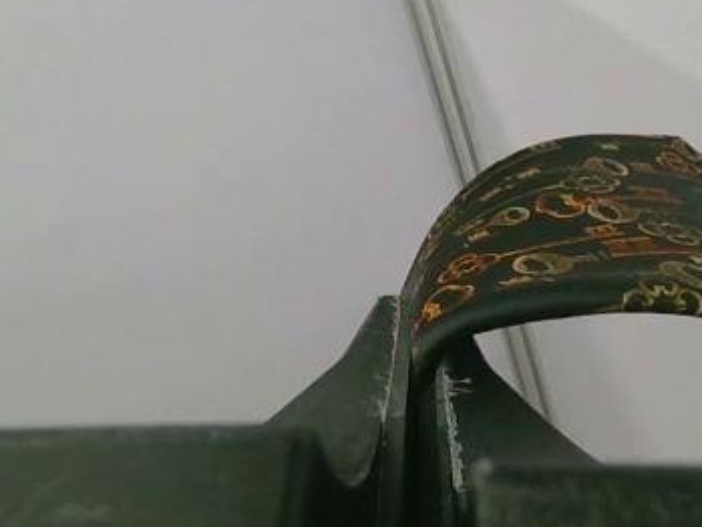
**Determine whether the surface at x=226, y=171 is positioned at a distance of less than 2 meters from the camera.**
yep

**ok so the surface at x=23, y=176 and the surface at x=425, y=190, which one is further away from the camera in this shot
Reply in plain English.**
The surface at x=425, y=190 lies farther out.

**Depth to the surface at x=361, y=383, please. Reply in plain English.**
Somewhere near 0.102 meters.

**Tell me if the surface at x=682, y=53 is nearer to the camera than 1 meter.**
yep

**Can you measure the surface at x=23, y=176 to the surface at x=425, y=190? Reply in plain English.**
Straight line: 0.410 meters.

